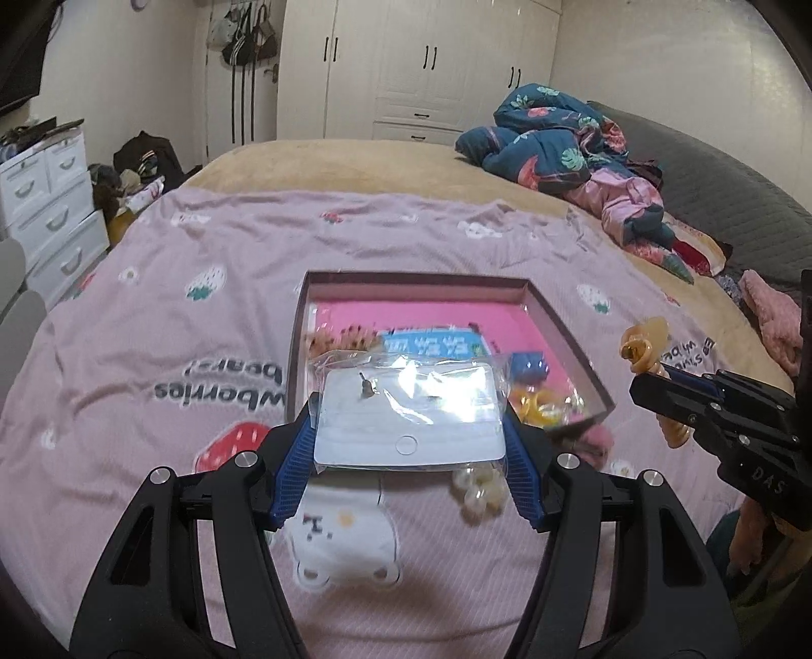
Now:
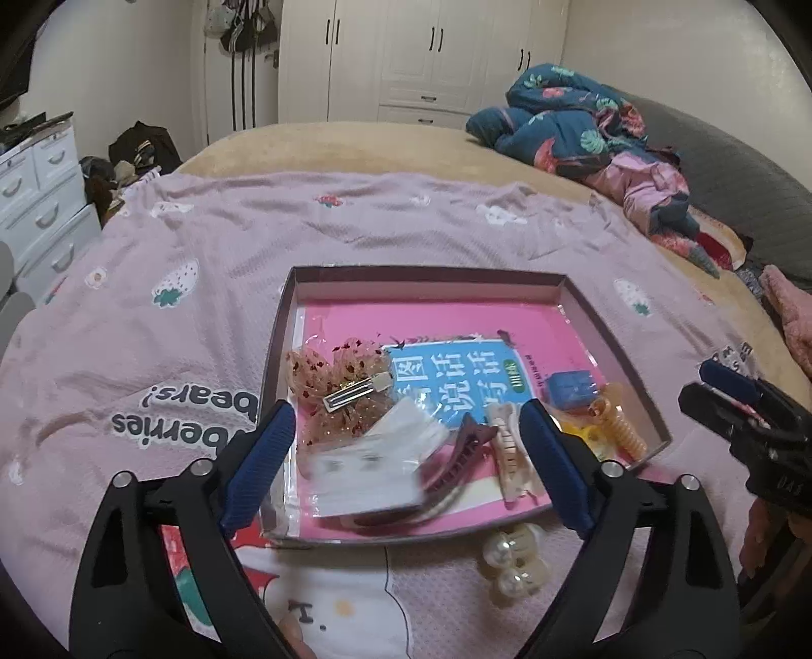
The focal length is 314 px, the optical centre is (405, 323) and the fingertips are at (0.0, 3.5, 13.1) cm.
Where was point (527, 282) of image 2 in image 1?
[495, 285]
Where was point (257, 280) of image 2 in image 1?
[276, 281]
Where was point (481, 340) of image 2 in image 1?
[454, 329]
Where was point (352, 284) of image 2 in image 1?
[354, 285]
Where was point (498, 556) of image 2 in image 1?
[463, 479]
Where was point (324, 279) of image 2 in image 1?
[332, 281]
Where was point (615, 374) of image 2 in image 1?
[568, 358]
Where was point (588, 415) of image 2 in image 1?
[539, 385]
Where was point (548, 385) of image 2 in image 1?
[508, 363]
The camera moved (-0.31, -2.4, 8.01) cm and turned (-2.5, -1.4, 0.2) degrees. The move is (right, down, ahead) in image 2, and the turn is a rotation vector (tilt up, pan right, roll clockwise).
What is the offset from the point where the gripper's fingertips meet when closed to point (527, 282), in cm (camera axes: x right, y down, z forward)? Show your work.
In image 1: (495, 285)
Lens distortion: too large to triangulate
Estimated depth: about 32.5 cm
Right of the camera: about 13.4 cm
Down from the camera: about -4.5 cm
Offset = (right, down, depth) - fingertips = (13.4, -4.5, 32.5) - (0.0, 3.5, 13.1) = (13.4, -8.0, 19.4) cm
Between the fingers? no
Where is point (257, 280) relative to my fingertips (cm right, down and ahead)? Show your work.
In image 1: (276, 281)
Lens distortion: too large to triangulate
Estimated depth: about 29.5 cm
Right of the camera: about -15.3 cm
Down from the camera: about -4.4 cm
Offset = (right, down, depth) - fingertips = (-15.3, -4.4, 29.5) - (0.0, 3.5, 13.1) = (-15.3, -7.9, 16.4) cm
Between the fingers? no
